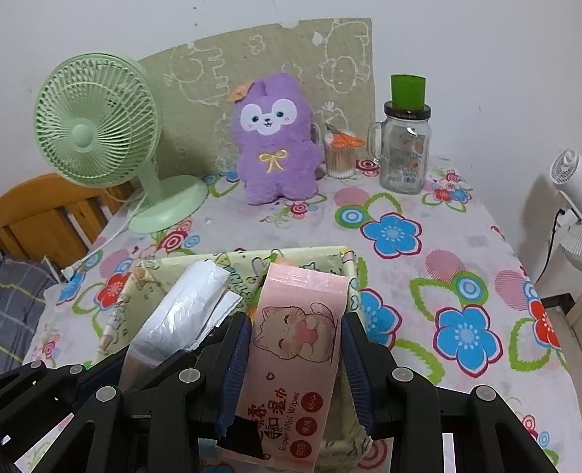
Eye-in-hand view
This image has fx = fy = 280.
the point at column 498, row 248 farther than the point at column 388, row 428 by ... 25 centimetres
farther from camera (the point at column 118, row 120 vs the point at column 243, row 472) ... The point at column 118, row 120
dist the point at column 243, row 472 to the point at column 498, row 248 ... 40 centimetres
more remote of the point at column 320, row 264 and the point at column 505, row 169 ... The point at column 505, row 169
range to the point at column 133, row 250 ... 42 centimetres
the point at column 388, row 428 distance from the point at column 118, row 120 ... 40 centimetres
